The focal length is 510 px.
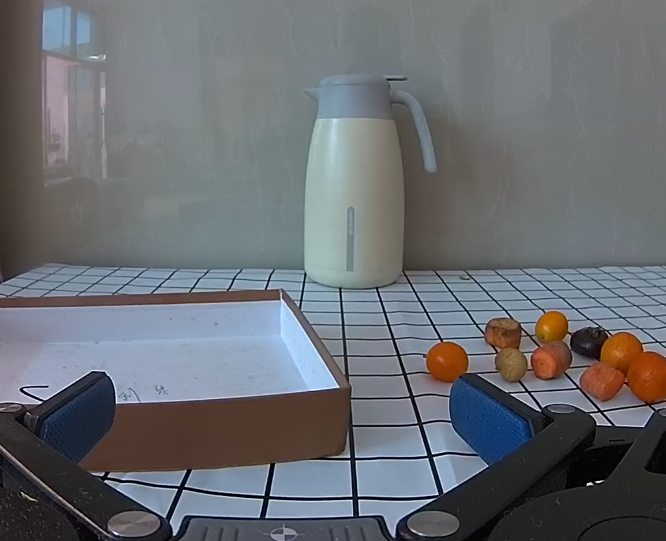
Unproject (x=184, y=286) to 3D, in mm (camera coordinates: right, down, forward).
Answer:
(-195, 22, 654)

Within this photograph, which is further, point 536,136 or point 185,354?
point 536,136

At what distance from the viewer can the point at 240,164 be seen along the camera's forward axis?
0.749 meters

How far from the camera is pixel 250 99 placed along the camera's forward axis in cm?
73.0

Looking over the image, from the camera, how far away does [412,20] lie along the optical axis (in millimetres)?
706

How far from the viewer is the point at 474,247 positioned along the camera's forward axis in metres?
0.780

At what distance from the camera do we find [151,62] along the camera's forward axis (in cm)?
71.3

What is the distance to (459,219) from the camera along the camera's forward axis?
771mm

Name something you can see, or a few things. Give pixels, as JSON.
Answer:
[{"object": "empty box", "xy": [121, 439]}]

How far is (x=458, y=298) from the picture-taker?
626 millimetres

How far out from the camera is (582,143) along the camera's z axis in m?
0.748

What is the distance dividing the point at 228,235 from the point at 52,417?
0.689 m

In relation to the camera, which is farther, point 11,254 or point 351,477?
point 11,254

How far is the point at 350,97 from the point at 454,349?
36.6 cm

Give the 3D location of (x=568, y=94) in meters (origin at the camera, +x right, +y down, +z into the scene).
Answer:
(0.387, -0.279, 0.731)

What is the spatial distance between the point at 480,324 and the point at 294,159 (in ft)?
1.240

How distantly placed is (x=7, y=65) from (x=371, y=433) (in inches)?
32.88

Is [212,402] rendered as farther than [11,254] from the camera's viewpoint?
No
